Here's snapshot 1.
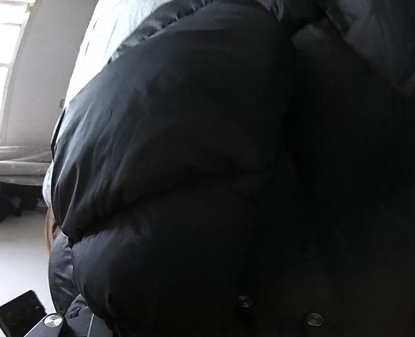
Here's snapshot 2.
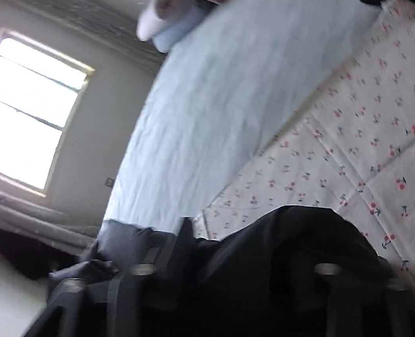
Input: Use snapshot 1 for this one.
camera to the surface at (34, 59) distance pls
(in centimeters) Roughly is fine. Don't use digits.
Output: one hundred forty-eight centimetres
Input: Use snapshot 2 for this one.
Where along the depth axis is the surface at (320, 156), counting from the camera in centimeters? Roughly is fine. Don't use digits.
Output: thirty-two centimetres
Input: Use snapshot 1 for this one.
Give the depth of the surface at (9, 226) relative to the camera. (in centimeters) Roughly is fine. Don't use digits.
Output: one hundred forty-one centimetres
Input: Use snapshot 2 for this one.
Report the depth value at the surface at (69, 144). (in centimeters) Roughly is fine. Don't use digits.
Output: two hundred four centimetres
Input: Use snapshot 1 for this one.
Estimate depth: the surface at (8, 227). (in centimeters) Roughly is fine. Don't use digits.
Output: one hundred thirty-nine centimetres
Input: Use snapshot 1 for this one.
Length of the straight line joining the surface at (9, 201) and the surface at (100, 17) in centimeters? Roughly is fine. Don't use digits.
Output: one hundred sixty-five centimetres
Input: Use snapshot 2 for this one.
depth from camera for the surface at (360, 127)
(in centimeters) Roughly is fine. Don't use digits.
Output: twenty-seven centimetres
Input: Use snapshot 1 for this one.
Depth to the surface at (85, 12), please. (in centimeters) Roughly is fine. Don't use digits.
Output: one hundred fifty-six centimetres
